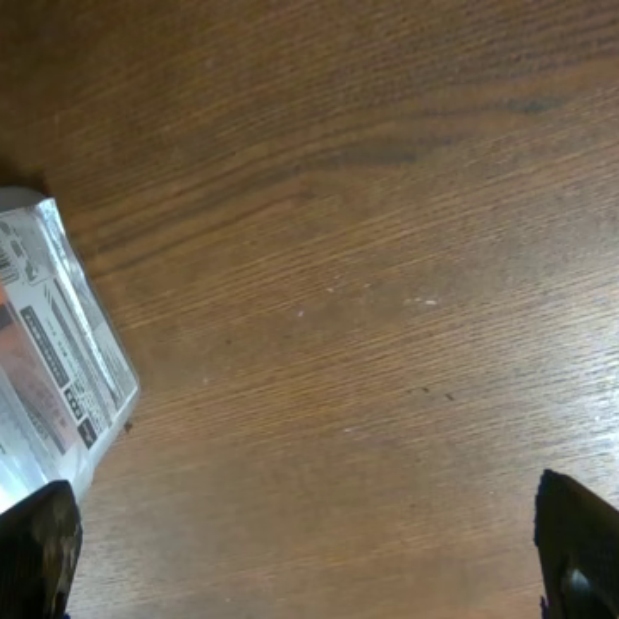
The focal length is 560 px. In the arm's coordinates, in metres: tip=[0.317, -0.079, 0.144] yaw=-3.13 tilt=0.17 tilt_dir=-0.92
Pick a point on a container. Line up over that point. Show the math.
Container: pixel (6, 427)
Where the gripper would land: (323, 284)
Gap right in the image: about -0.092 m
Gap up in the image: about -0.024 m
Image right, in the arm's axes = (cos(yaw), sin(yaw)) = (cos(-3.13), sin(-3.13)) = (-1.000, -0.012)
Image up, in the arm's axes = (-sin(yaw), cos(yaw)) = (0.012, -1.000)
Move = gap right * image right + gap up * image up = -0.092 * (-1.000, -0.012) + (-0.024) * (0.012, -1.000) = (0.092, 0.025) m
New position = tip + move = (0.317, -0.079) + (0.092, 0.025) = (0.409, -0.054) m
Length of the move = sqrt(0.092^2 + 0.025^2) = 0.095 m
Lined up before moving (within 0.02 m)? 0.095 >= 0.02, so no
